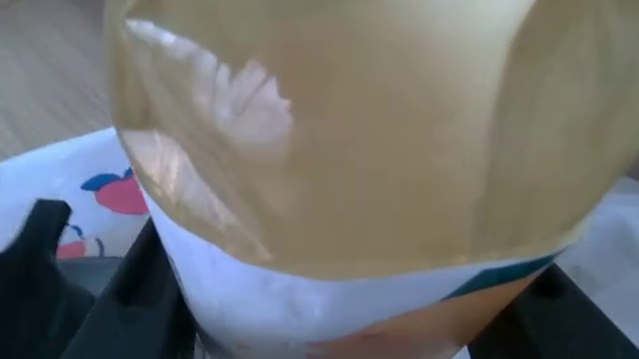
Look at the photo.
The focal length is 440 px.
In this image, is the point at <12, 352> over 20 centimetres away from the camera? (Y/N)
N
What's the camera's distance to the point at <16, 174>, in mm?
Approximately 155 millimetres
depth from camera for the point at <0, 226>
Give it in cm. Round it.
Approximately 16 centimetres
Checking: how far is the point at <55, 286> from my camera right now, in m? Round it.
Approximately 0.11 metres
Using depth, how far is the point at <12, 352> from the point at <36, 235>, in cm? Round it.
Approximately 3 centimetres
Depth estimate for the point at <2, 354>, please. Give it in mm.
Approximately 104 millimetres
